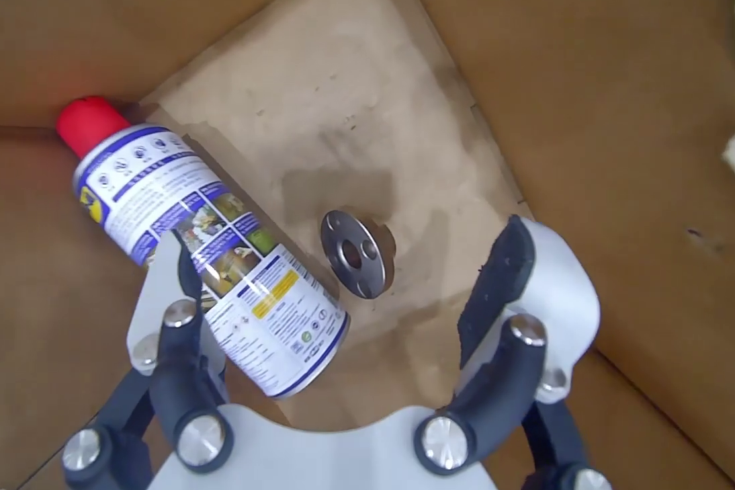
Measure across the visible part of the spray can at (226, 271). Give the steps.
True size ~ 19.5 cm
Opposite edges: (67, 106), (322, 369)
Apparent size = sqrt((322 - 67)**2 + (369 - 106)**2) = 366 px
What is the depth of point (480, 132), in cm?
18.3
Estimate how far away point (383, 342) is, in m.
0.22
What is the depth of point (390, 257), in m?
0.18
